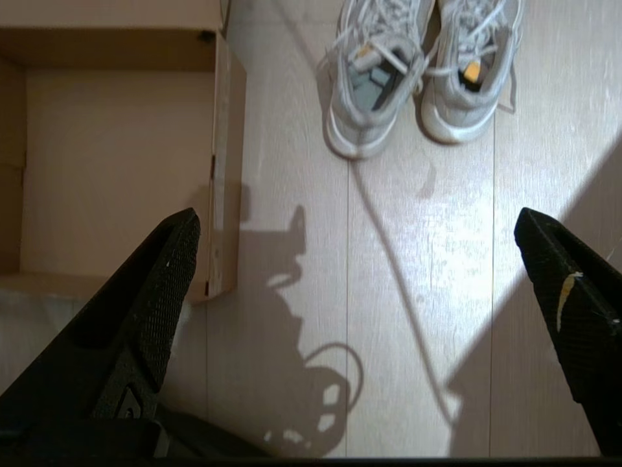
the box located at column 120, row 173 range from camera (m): 0.602
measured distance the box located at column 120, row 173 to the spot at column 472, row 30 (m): 0.502
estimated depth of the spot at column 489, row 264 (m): 0.557
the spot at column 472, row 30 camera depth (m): 0.487
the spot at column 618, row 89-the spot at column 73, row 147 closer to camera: spot at column 618, row 89
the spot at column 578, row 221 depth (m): 0.537
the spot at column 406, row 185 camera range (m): 0.568
